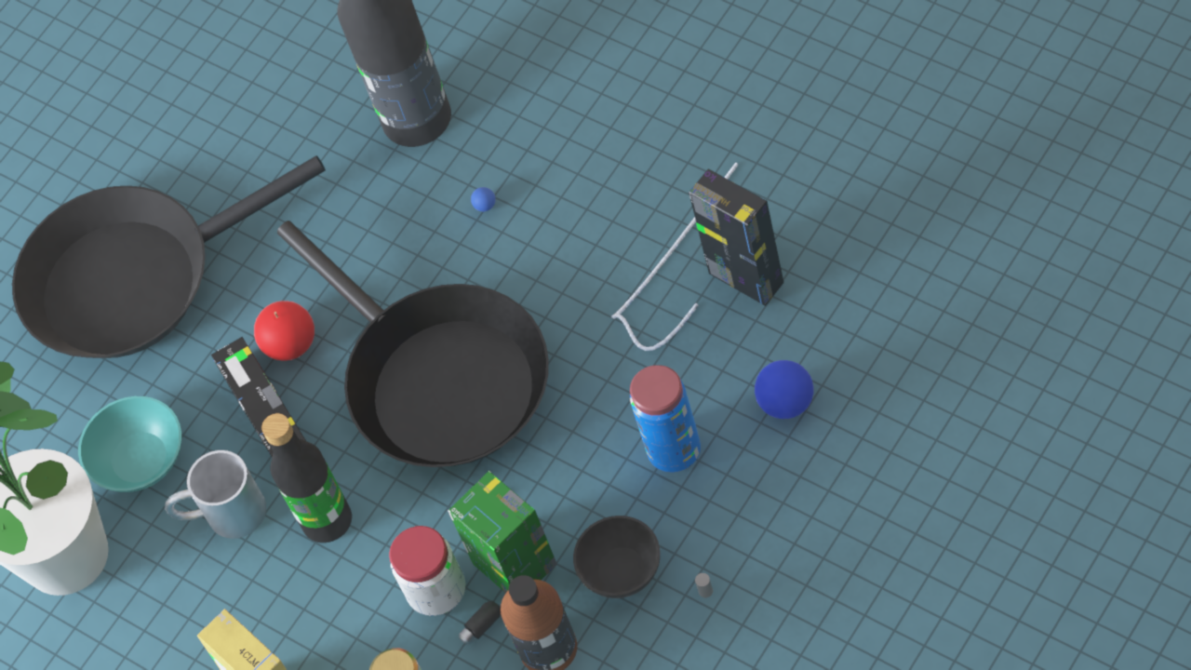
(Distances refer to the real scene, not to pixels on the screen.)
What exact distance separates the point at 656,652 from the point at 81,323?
84.2 centimetres

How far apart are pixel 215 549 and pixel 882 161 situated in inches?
35.59

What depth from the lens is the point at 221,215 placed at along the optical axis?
3509mm

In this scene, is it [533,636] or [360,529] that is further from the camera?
[360,529]

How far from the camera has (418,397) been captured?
3.40 metres

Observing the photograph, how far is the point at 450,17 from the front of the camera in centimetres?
366.4

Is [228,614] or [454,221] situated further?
[454,221]

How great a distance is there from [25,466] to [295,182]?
0.48 metres

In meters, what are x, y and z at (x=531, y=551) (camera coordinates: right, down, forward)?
(-0.070, 0.237, 3.198)

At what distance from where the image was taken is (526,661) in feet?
10.44

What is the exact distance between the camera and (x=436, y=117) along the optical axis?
3549 millimetres

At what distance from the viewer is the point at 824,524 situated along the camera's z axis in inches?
127.43

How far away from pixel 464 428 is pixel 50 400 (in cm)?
51.2

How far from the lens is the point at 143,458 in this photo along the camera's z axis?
341.4cm

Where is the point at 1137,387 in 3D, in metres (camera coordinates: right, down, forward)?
(0.605, 0.059, 3.258)

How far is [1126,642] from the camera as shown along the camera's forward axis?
3.11 m

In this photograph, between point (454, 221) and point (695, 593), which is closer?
point (695, 593)
